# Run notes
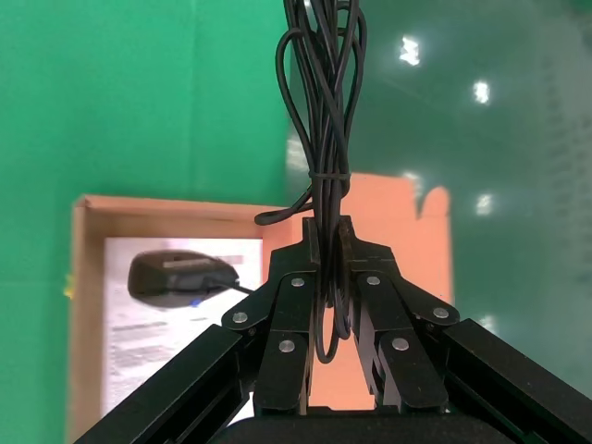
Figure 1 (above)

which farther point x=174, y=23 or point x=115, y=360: Point x=174, y=23.
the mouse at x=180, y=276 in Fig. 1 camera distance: 34.7 cm.
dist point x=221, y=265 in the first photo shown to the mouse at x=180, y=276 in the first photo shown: 4.0 cm.
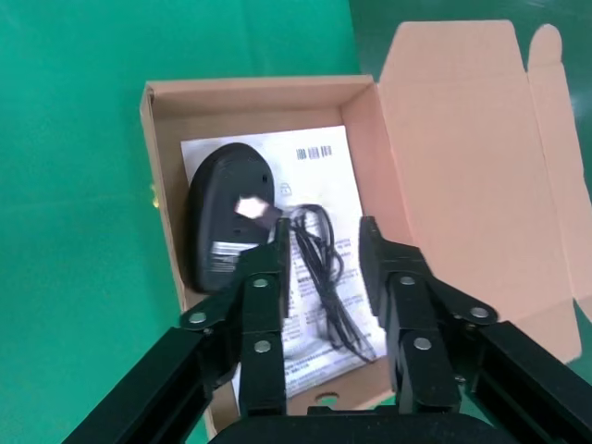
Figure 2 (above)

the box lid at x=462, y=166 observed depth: 33.0 cm.
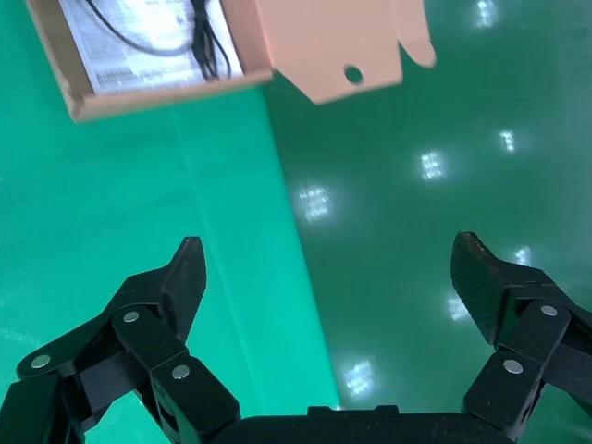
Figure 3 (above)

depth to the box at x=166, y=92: 33.3 cm.
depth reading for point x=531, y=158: 58.3 cm.
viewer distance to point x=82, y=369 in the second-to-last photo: 25.5 cm.
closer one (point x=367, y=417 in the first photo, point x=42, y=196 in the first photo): Point x=367, y=417 in the first photo.
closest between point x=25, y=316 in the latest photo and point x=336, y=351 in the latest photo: Point x=25, y=316 in the latest photo.
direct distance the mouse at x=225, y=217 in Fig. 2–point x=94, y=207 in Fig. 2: 8.8 cm.
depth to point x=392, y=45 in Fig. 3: 44.1 cm.
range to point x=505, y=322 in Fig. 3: 11.4 cm.
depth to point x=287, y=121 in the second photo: 33.1 cm.
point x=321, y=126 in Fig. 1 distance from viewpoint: 13.6 cm.
